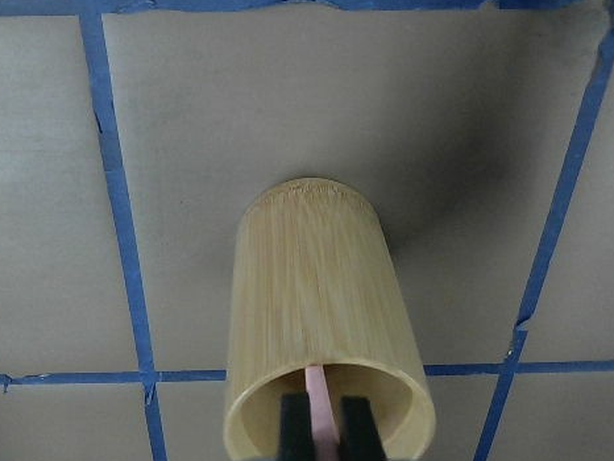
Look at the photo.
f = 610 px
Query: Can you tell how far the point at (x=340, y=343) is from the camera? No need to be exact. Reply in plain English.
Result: Roughly 214 millimetres.
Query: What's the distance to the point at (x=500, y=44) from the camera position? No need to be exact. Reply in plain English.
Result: 281 millimetres or so.
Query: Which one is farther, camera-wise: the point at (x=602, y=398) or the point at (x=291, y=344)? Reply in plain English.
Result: I think the point at (x=602, y=398).
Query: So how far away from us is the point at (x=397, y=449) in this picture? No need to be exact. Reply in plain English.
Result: The point at (x=397, y=449) sits about 256 millimetres away.
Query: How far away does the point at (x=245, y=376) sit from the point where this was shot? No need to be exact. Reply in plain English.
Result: The depth is 217 millimetres.
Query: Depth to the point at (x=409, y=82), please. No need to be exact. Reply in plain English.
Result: About 289 millimetres.
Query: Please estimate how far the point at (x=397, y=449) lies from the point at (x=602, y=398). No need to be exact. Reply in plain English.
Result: Around 247 millimetres, point to point.
